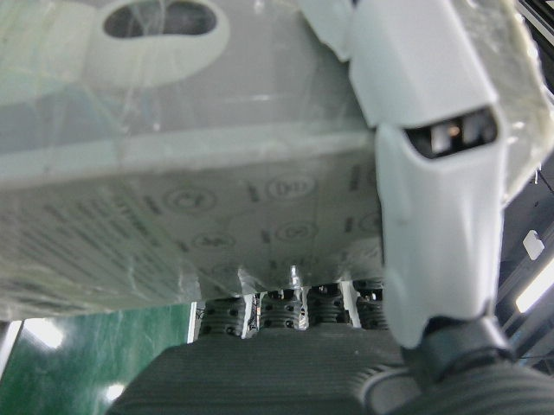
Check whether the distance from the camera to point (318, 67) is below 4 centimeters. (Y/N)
N
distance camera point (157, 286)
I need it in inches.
4.6 inches
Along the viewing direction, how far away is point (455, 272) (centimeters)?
6.8 centimeters
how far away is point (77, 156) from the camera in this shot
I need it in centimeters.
6.9 centimeters
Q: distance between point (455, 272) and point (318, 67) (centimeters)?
4.5 centimeters
